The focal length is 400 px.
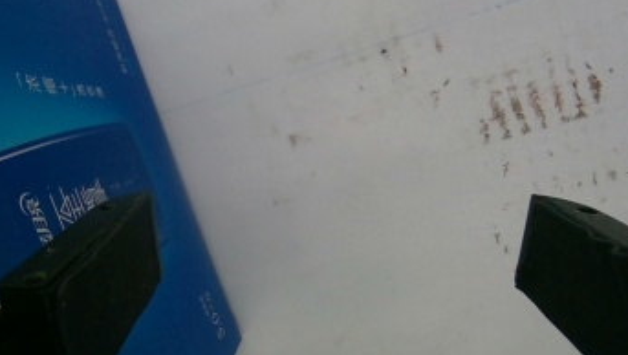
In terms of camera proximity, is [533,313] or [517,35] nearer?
[517,35]

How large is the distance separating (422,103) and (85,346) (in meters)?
0.22

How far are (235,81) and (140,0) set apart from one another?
77mm

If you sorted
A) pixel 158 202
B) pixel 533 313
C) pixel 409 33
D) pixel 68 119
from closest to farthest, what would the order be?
pixel 68 119 → pixel 158 202 → pixel 409 33 → pixel 533 313

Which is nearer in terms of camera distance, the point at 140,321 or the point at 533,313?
the point at 140,321

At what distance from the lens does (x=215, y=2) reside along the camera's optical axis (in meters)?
0.24

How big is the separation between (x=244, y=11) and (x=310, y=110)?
72 millimetres

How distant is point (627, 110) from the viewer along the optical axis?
24.1 centimetres

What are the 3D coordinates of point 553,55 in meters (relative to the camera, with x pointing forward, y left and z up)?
(0.238, -0.140, 0.071)

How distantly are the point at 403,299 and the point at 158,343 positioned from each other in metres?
0.16

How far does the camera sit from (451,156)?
0.25 m

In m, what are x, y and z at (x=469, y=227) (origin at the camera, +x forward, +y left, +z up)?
(0.257, -0.099, -0.032)

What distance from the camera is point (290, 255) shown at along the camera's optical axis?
265 millimetres

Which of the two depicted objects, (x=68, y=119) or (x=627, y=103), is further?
(x=627, y=103)

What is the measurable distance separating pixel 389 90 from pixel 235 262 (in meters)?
0.15

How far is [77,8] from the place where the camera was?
194 millimetres

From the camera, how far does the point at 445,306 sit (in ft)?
0.87

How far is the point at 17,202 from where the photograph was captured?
123 mm

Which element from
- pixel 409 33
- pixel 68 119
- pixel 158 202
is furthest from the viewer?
pixel 409 33

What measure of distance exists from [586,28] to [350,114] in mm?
143

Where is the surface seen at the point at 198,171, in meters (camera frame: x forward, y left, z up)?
(0.259, 0.076, 0.004)

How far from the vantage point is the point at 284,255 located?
265mm

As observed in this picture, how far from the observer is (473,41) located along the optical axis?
23.8 centimetres
